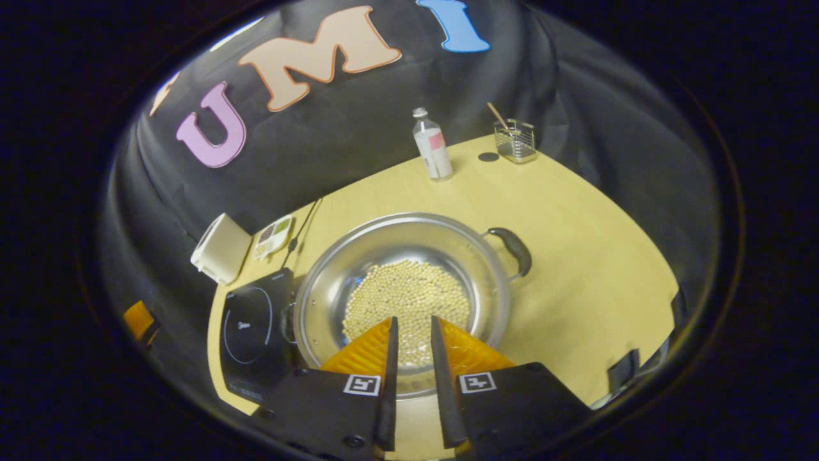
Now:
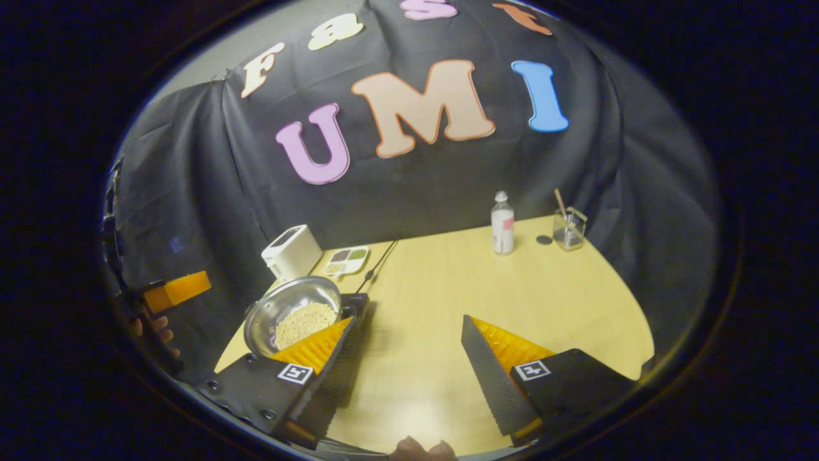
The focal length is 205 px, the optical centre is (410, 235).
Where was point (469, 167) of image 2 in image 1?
[378, 96]
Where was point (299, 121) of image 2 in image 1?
[193, 112]
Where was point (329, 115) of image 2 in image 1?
[219, 93]
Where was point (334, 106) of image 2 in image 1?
[222, 84]
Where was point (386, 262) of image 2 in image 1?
[311, 225]
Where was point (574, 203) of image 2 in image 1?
[515, 118]
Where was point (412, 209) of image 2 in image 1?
[324, 158]
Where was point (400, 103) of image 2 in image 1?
[288, 56]
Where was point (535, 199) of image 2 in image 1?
[468, 120]
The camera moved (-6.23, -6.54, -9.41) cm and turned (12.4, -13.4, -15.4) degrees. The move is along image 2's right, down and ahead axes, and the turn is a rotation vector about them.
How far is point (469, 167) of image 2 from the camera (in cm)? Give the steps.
In image 1: (378, 96)
Lens distortion: too large to triangulate
Depth by eye: about 56.6 cm
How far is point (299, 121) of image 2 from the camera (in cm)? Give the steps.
In image 1: (193, 112)
Lens distortion: too large to triangulate
Depth by eye: about 51.2 cm
